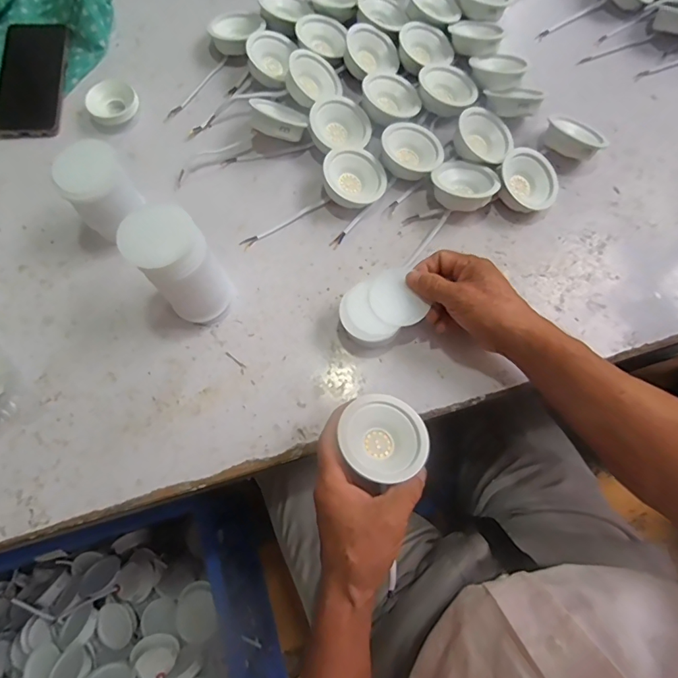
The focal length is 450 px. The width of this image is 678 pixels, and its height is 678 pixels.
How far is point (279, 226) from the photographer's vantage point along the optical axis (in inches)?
19.68

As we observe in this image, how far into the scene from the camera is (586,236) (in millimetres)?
504

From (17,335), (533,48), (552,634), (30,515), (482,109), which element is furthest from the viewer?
(533,48)

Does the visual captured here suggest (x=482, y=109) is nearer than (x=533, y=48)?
Yes

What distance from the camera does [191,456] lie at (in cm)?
42.6

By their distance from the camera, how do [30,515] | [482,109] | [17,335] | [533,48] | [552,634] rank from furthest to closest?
1. [533,48]
2. [482,109]
3. [17,335]
4. [30,515]
5. [552,634]

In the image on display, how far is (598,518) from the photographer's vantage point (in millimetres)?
502

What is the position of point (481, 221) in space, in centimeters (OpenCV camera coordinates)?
(15.9, -13.1, 50.8)

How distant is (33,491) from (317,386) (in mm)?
277

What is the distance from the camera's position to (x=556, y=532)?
0.488 meters

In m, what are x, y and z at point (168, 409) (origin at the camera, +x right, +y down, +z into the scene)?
(-0.165, 0.068, 0.438)

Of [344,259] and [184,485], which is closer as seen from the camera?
[184,485]

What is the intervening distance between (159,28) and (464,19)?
0.399 meters

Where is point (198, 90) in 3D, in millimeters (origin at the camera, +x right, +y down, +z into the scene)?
(-175, -309, 556)

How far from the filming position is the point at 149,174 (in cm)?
51.5

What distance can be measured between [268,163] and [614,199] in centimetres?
39.8

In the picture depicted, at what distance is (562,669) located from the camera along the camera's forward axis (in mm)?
252

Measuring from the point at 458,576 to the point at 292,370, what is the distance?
9.80 inches

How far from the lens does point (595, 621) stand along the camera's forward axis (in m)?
0.275

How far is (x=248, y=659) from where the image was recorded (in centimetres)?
79.0

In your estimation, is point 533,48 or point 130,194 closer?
point 130,194

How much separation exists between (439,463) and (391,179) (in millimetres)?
367

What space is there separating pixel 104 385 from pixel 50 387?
52 millimetres
